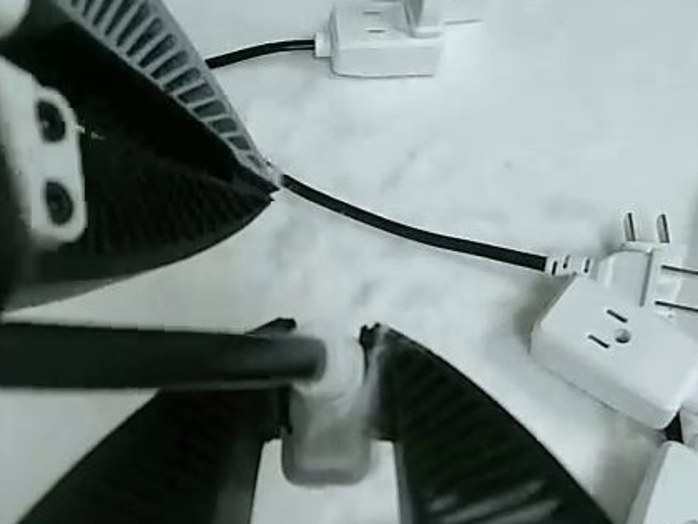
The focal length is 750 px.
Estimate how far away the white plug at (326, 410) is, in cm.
11.7
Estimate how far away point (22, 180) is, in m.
0.084
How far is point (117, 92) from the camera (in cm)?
11.2
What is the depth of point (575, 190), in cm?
30.1
